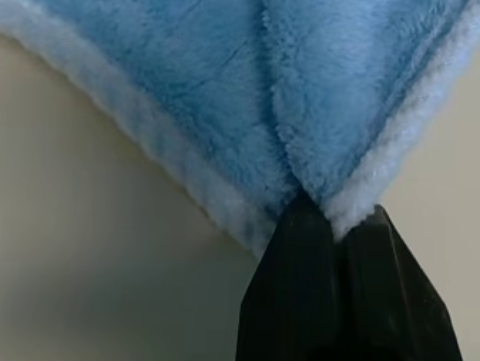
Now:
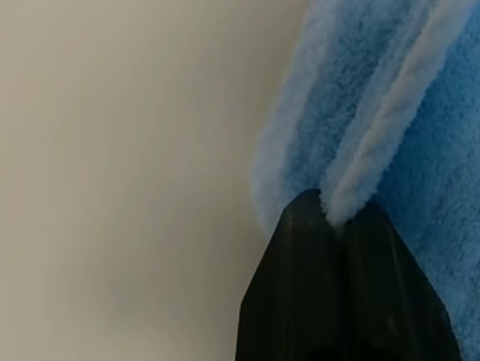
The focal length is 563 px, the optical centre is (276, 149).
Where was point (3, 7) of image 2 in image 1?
out of view
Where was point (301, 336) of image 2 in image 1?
on the gripper
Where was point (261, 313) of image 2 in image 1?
on the gripper
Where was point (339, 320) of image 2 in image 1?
on the gripper
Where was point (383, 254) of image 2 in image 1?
on the gripper
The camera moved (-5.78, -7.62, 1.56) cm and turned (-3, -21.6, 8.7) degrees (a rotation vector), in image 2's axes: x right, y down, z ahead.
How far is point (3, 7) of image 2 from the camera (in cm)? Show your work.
Match in image 1: out of view, so can't triangulate
Depth by eye: about 16.8 cm
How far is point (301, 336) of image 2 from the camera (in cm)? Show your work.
Match in image 1: it moves with the camera, so can't triangulate
Depth by eye: about 7.4 cm
